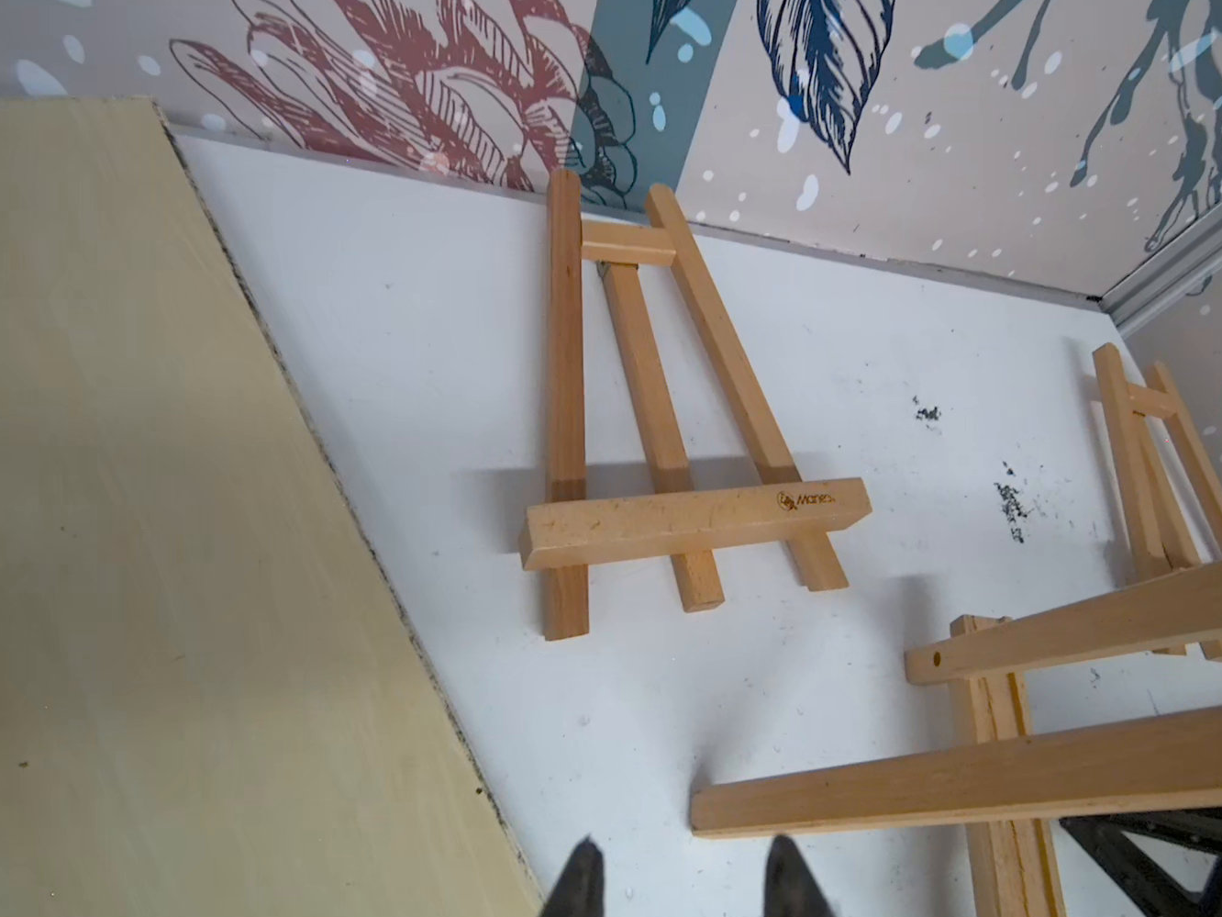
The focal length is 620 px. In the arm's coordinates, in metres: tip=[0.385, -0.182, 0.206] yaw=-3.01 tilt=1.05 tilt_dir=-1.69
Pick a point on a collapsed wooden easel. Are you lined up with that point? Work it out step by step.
Collapsed wooden easel: at (681, 524)
Where the gripper would land, going straight down: (502, 885)
Offset right in the image ≈ 0.058 m
Offset up in the image ≈ 0.141 m
Image right, in the arm's axes = (cos(yaw), sin(yaw)) = (cos(-3.01), sin(-3.01)) = (-0.991, -0.131)
Image up, in the arm's axes = (-sin(yaw), cos(yaw)) = (0.131, -0.991)
Move = offset right · image right + offset up · image up = 0.058 · (-0.991, -0.131) + 0.141 · (0.131, -0.991) = (-0.039, -0.147) m
Target = tip + move = (0.385, -0.182) + (-0.039, -0.147) = (0.346, -0.329) m
Length of the move = √((-0.039)² + (-0.147)²) = 0.152 m
Lined up (within 0.02 m)? 0.152 ≥ 0.02, so no
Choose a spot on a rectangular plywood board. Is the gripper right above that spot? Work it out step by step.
Rectangular plywood board: at (161, 854)
Where the gripper would land, going straight down: (502, 885)
Offset right in the image ≈ -0.109 m
Offset up in the image ≈ 0.007 m
Image right, in the arm's axes = (cos(yaw), sin(yaw)) = (cos(-3.01), sin(-3.01)) = (-0.991, -0.131)
Image up, in the arm's axes = (-sin(yaw), cos(yaw)) = (0.131, -0.991)
Move = offset right · image right + offset up · image up = -0.109 · (-0.991, -0.131) + 0.007 · (0.131, -0.991) = (0.109, 0.007) m
Target = tip + move = (0.385, -0.182) + (0.109, 0.007) = (0.494, -0.175) m
Length of the move = √(0.109² + 0.007²) = 0.109 m
Lined up (within 0.02 m)? 0.109 ≥ 0.02, so no
